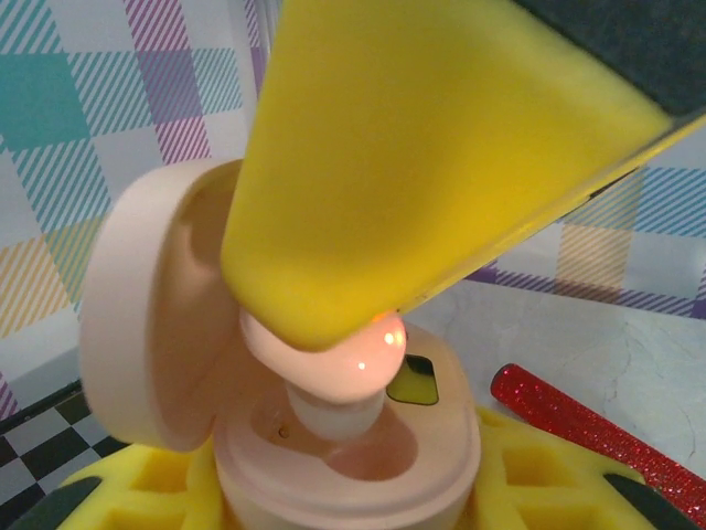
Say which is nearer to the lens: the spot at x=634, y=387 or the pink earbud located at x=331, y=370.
pink earbud located at x=331, y=370
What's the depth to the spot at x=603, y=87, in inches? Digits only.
1.2
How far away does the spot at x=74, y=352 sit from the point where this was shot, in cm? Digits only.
51.4
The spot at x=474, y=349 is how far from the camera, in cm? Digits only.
49.9
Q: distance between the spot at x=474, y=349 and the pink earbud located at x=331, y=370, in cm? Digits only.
47.6
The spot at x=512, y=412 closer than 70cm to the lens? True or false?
true
